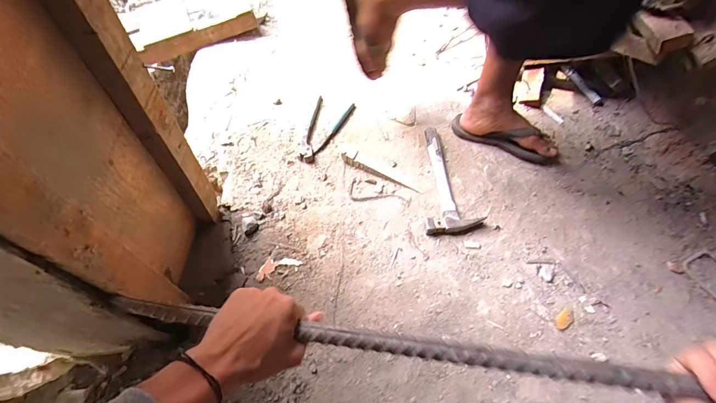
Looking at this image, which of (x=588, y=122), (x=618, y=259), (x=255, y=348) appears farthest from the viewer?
(x=588, y=122)

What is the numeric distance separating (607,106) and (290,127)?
0.85 meters

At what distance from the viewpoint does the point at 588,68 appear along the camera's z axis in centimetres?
95.9

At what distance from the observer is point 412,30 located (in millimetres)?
1153

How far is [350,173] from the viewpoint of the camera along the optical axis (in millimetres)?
796

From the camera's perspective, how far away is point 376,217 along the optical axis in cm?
73.8

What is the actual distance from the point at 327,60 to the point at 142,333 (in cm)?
84.3

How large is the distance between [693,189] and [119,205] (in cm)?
115.4

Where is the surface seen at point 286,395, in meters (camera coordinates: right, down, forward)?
(-0.113, 0.308, 0.541)

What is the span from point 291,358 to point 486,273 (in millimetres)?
461

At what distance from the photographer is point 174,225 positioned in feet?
1.96

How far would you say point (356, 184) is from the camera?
0.78 metres

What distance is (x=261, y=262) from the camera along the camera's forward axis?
2.207 feet

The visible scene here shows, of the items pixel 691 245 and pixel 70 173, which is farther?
pixel 691 245

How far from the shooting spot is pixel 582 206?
78.5cm

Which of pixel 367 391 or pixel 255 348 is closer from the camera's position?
pixel 255 348

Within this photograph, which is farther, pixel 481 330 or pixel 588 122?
pixel 588 122

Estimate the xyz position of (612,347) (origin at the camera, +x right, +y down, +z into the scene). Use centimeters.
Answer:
(46.1, 26.4, 61.5)

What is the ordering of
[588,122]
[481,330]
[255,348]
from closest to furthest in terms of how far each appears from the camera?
[255,348] → [481,330] → [588,122]

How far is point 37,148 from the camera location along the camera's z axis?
13.39 inches

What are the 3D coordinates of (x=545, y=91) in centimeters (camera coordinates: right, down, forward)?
(53.7, -31.4, 97.2)

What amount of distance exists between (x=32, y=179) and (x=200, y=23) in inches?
35.81

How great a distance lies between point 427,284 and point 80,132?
58.3cm
